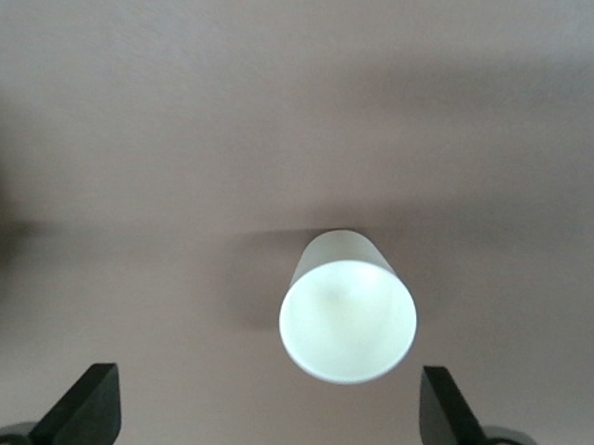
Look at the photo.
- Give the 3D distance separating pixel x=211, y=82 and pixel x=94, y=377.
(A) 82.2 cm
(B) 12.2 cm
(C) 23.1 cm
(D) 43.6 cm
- (C) 23.1 cm
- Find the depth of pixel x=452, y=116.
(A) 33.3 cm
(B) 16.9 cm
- (A) 33.3 cm
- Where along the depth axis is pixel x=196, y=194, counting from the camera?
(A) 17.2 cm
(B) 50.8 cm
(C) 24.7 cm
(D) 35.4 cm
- (D) 35.4 cm
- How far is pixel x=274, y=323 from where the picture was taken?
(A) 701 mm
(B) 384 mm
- (B) 384 mm
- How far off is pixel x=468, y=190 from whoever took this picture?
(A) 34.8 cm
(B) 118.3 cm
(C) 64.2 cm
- (A) 34.8 cm
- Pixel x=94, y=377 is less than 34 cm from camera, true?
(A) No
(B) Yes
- (B) Yes
